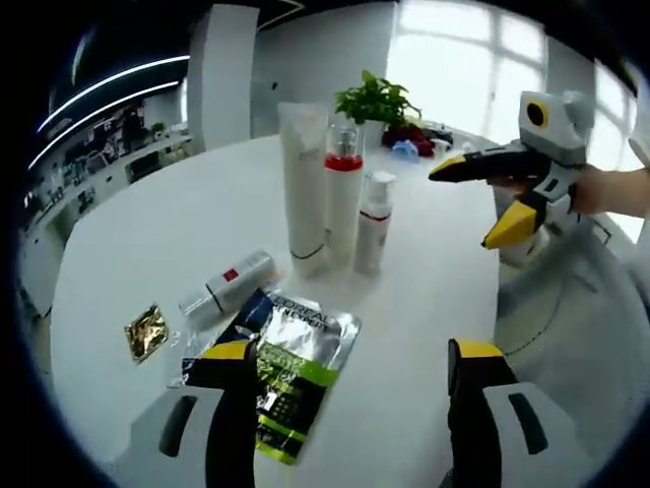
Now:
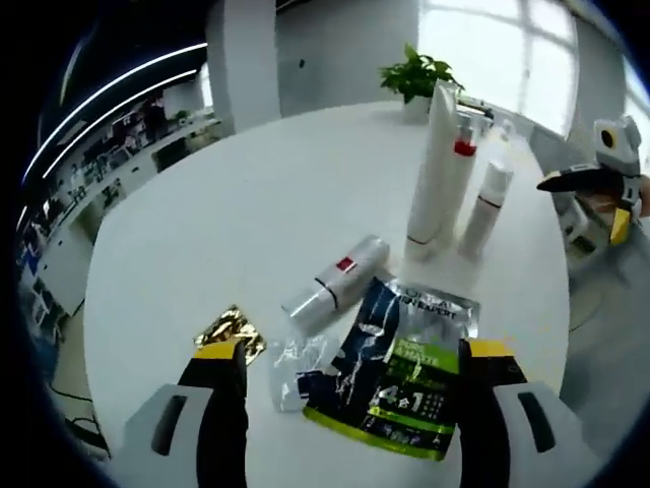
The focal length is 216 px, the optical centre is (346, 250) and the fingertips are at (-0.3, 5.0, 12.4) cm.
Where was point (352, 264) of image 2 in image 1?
[238, 275]
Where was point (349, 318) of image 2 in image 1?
[230, 320]
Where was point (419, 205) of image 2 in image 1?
[290, 221]
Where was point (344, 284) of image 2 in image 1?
[225, 291]
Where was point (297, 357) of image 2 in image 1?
[184, 346]
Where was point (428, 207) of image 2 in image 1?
[298, 223]
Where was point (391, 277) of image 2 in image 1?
[275, 288]
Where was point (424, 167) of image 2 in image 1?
[284, 182]
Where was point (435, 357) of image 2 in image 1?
[296, 363]
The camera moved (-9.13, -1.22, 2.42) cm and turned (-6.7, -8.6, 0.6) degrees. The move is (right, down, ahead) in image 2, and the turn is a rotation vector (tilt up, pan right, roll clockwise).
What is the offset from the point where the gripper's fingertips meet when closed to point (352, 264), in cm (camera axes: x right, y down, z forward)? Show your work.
Same point in image 1: (238, 275)
Lens distortion: too large to triangulate
Depth ≈ 19.9 cm
Right of the camera = (x − centre x) × depth / focal length = (352 − 346) × 19.9 / 216 = 0.6 cm
Down from the camera = (y − centre y) × depth / focal length = (264 − 250) × 19.9 / 216 = 1.3 cm
From the fingertips = (right, down, depth) − fingertips = (0.6, 1.3, 19.9) − (-0.3, 5.0, 12.4) = (0.9, -3.7, 7.5) cm
Would closing now pinch that exact spot? no
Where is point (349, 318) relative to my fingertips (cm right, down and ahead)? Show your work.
Same point in image 1: (230, 320)
Lens distortion: too large to triangulate
Depth ≈ 19.0 cm
Right of the camera ≈ 0.4 cm
Down from the camera ≈ 6.2 cm
From the fingertips = (right, down, depth) − fingertips = (0.4, 6.2, 19.0) − (-0.3, 5.0, 12.4) = (0.7, 1.2, 6.6) cm
Would closing now pinch that exact spot? no
